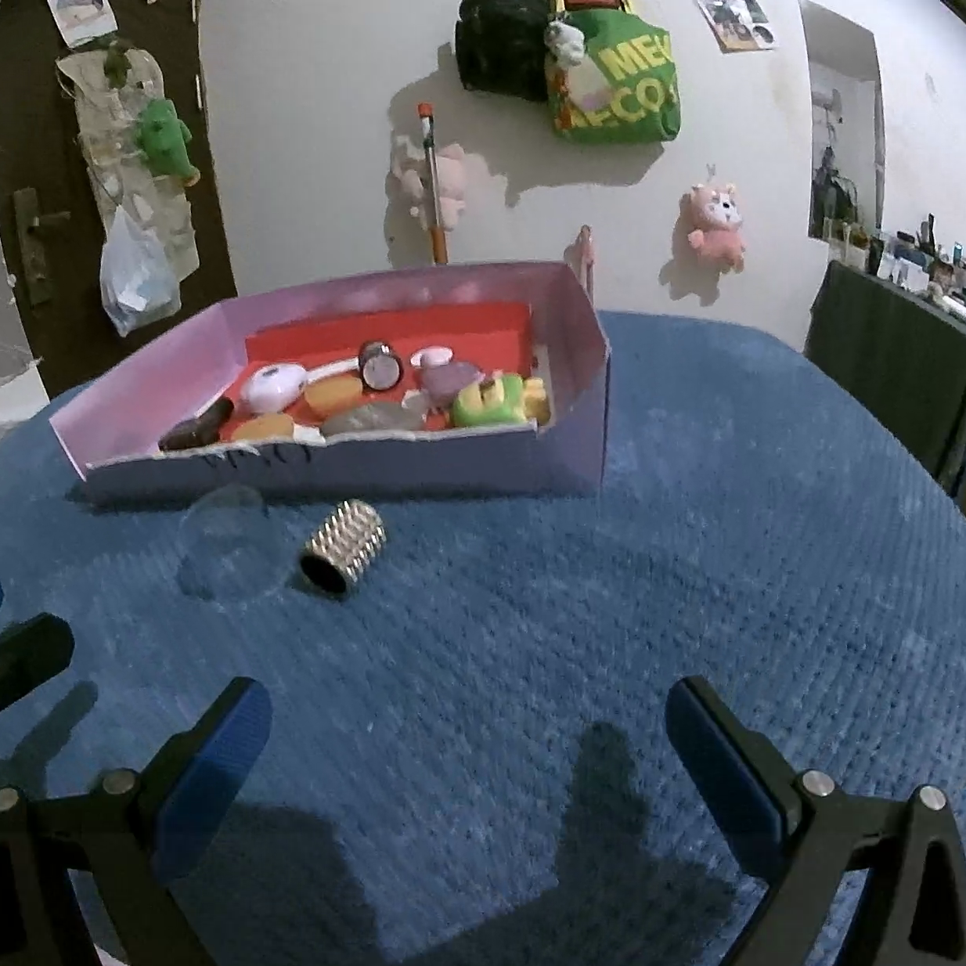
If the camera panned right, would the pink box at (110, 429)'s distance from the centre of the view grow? Yes
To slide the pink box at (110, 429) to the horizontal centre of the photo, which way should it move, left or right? Right
